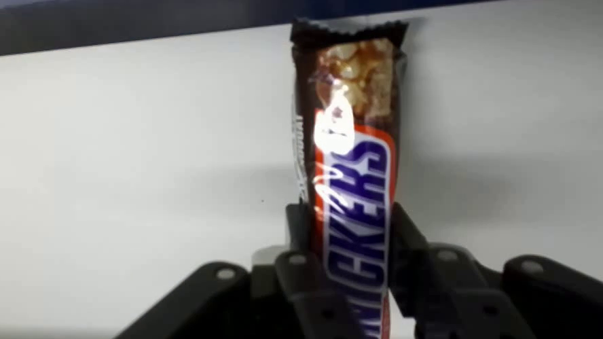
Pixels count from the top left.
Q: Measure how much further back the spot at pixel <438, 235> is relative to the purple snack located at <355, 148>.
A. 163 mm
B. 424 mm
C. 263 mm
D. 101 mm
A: D.
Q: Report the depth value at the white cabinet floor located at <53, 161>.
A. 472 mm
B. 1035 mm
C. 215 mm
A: C.
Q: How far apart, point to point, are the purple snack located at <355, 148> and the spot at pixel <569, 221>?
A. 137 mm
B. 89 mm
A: A.
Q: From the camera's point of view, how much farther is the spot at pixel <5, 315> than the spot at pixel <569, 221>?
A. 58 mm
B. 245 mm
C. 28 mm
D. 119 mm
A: D.
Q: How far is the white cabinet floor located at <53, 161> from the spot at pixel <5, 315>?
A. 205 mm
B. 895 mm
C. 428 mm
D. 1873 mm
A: A.
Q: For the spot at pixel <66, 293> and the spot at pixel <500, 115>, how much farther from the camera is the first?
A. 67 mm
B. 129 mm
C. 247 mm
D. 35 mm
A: B.
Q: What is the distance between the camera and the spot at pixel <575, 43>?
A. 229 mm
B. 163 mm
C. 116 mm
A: B.
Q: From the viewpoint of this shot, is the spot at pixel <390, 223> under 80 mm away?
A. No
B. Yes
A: A.
